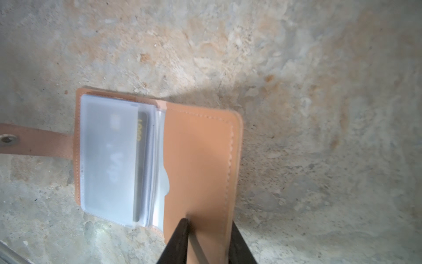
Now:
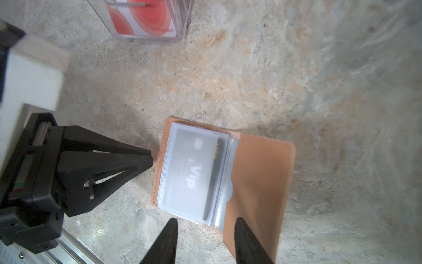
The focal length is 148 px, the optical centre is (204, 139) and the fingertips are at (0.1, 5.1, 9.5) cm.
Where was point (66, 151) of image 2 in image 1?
out of view
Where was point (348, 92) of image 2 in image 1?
[352, 17]
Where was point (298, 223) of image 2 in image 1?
[283, 224]
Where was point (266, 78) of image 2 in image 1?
[223, 15]
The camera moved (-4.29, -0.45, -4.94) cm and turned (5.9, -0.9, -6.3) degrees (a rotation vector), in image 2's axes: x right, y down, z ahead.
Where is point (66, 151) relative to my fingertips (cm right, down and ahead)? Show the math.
Match in image 1: out of view, so can't triangulate
Depth by eye ≈ 13.9 cm
Right of the camera ≈ -13.0 cm
Down from the camera ≈ 0.9 cm
Offset = (right, down, depth) - fingertips = (-13.0, 0.9, 13.9) - (0.1, 5.1, 9.5) = (-13.1, -4.2, 4.4) cm
Between the fingers? no
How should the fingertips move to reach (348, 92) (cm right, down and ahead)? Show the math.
Match in image 1: (352, 17)
Lens distortion: small
Without the rotation = (352, 17) rotated by (-5.9, 0.9, 6.3) degrees = (357, 55)
Shift in y = 55 - 92 = -37 px
Pixels from centre = 55 - 139 = -84 px
Depth = (focal length × move down - pixels from centre × move ahead) / shift = (148 × (-0.45) - (-84) × (-4.94)) / (-37) = (-66.6 - 414.96) / (-37) = -481.56 / (-37) = 13.0 cm
Right of the camera ≈ 12.7 cm
Down from the camera ≈ -3.9 cm
Offset = (right, down, depth) - fingertips = (12.7, -3.9, 13.0) - (0.1, 5.1, 9.5) = (12.6, -9.0, 3.5) cm
Between the fingers? no
